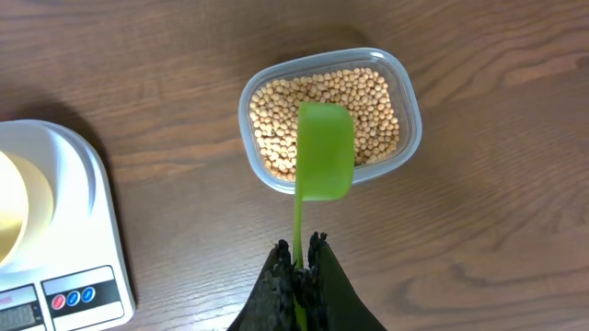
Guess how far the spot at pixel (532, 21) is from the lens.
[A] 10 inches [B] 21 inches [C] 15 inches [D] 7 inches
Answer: [C] 15 inches
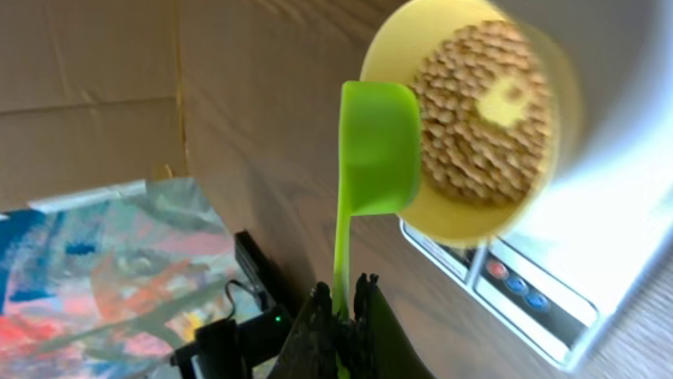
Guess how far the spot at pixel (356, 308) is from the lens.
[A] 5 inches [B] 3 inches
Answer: [B] 3 inches
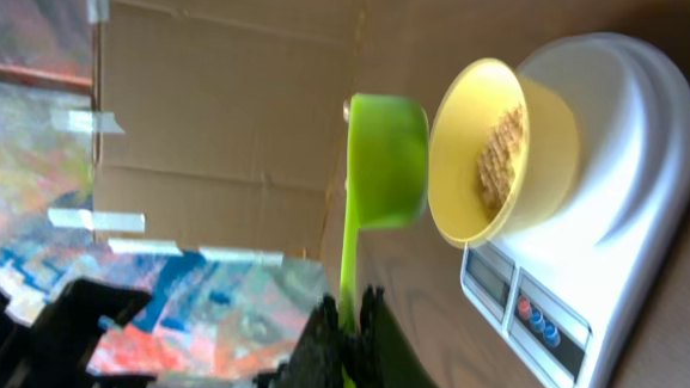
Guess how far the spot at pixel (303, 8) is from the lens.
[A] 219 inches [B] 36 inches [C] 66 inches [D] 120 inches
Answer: [B] 36 inches
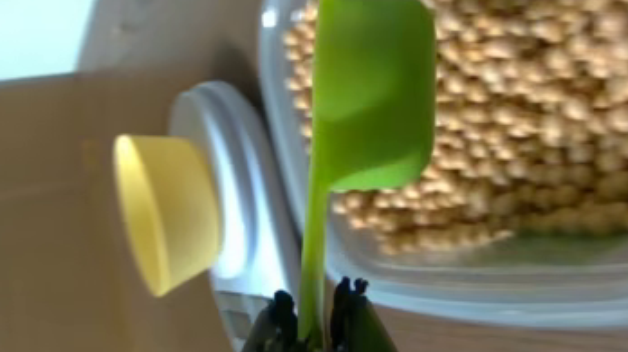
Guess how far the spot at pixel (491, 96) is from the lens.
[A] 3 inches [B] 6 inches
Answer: [B] 6 inches
